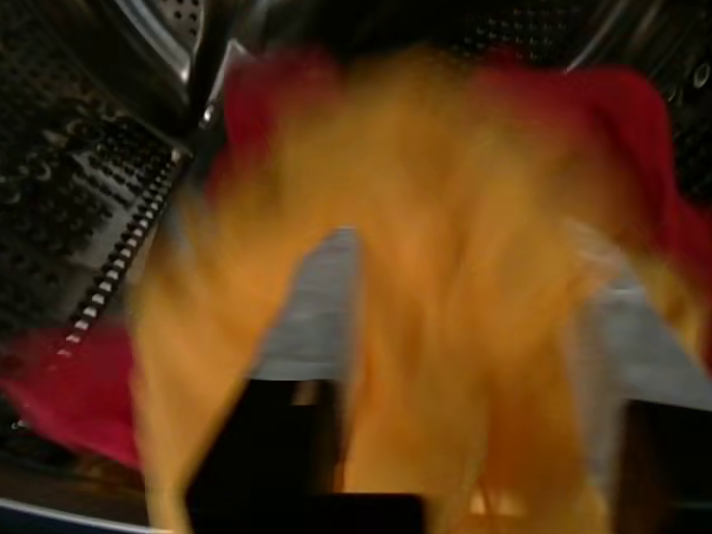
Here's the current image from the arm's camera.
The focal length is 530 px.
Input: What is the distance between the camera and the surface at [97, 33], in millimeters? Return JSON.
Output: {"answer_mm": 465}
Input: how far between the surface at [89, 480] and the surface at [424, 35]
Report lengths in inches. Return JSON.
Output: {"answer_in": 17.0}
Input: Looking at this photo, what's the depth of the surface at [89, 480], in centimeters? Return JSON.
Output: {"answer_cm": 22.9}
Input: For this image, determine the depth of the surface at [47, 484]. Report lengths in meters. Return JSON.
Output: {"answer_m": 0.220}
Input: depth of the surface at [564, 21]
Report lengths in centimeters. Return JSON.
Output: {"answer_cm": 47.3}
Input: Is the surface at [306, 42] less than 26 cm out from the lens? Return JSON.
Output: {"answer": false}
